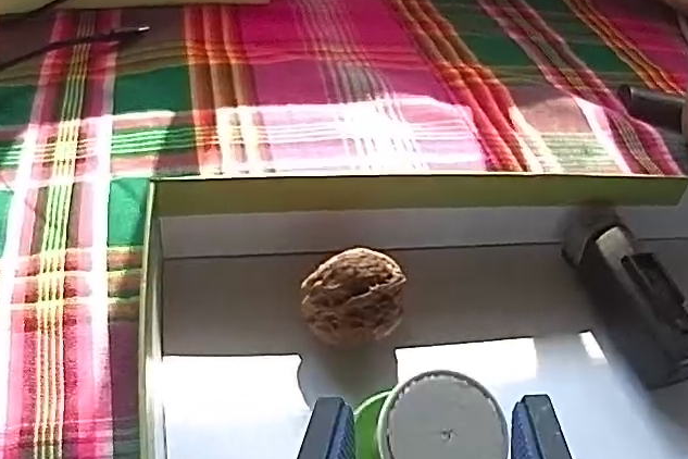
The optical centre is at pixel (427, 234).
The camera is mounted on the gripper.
1. Provide the 3D position vector of the walnut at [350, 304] in the camera's frame, axes x forward, y left, z up, in centimetres.
(19.3, 2.3, -1.7)
